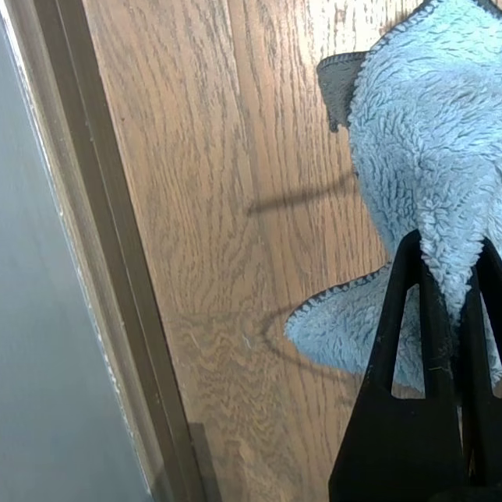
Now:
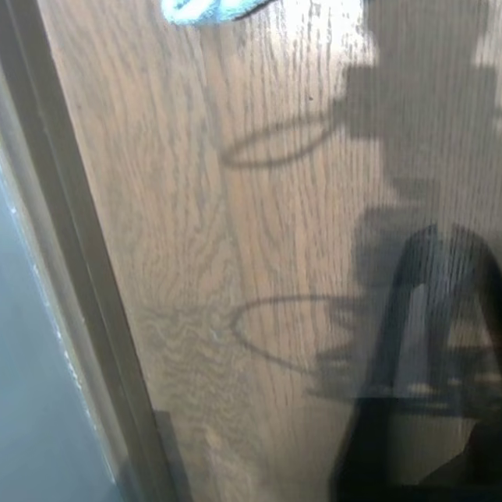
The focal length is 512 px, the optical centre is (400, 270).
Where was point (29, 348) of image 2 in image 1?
[71, 347]
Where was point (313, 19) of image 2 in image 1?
[339, 25]
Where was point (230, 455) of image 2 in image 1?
[263, 470]
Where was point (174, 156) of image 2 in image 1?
[209, 163]
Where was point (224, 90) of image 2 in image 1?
[255, 97]
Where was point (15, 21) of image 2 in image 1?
[68, 39]
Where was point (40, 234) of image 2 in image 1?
[84, 236]
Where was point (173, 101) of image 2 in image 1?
[208, 110]
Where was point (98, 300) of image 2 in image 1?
[137, 306]
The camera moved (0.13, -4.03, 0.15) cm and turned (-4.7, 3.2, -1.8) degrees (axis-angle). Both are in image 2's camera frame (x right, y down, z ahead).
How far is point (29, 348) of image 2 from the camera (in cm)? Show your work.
Same point in image 1: (71, 347)
Lens distortion: small
Without the rotation = (71, 347) rotated by (4.7, -3.2, 1.8) degrees = (30, 296)
Shift in y = 296 - 348 = -52 px
Pixels from centre = 296 - 270 = 26 px
Depth = (focal length × move down - pixels from centre × move ahead) / shift = (512 × (-4.03) - 26 × 0.15) / (-52) = (-2063.36 - 3.9) / (-52) = -2067.26 / (-52) = 39.8 cm
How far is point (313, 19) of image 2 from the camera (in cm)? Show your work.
Same point in image 1: (339, 25)
Lens distortion: small
Without the rotation = (339, 25) rotated by (4.7, -3.2, 1.8) degrees = (315, -34)
Shift in y = -34 - 19 = -53 px
Pixels from centre = -34 - 270 = -304 px
Depth = (focal length × move down - pixels from centre × move ahead) / shift = (512 × (-4.03) - (-304) × 0.15) / (-53) = (-2063.36 - (-45.6)) / (-53) = -2017.76 / (-53) = 38.1 cm
